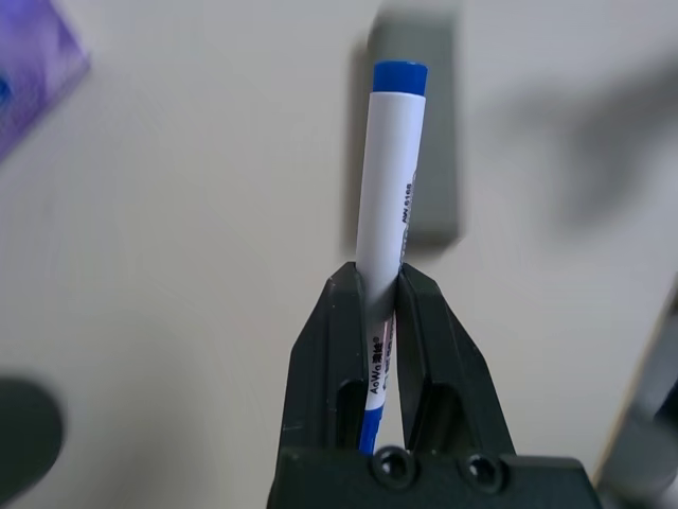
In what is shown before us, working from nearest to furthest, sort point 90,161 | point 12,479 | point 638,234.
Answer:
point 12,479 < point 90,161 < point 638,234

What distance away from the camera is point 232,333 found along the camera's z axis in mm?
249

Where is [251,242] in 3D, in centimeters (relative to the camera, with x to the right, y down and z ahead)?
(-5.5, -1.0, 26.5)

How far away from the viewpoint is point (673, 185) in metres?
0.333

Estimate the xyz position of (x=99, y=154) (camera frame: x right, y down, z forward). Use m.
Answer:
(-0.152, -0.066, 0.262)

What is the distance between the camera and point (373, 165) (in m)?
0.109

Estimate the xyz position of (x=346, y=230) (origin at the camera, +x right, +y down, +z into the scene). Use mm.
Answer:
(5, -18, 278)

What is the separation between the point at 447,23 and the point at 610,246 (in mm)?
206

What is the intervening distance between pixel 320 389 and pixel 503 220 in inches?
10.18

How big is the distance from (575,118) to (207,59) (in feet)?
0.952

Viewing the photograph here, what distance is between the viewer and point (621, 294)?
11.87 inches

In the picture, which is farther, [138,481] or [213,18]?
[213,18]

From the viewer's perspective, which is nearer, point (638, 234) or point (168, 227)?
point (168, 227)

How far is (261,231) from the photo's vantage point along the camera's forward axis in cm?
26.7

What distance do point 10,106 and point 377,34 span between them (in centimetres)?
23.1

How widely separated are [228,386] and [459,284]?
0.162 meters

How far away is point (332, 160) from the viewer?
288mm

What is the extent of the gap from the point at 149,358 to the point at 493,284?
8.81 inches

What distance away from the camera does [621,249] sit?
12.24 inches

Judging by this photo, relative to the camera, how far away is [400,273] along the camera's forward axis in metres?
0.120

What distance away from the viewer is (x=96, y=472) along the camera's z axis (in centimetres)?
21.9

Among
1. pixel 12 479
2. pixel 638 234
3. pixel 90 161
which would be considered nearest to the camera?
pixel 12 479
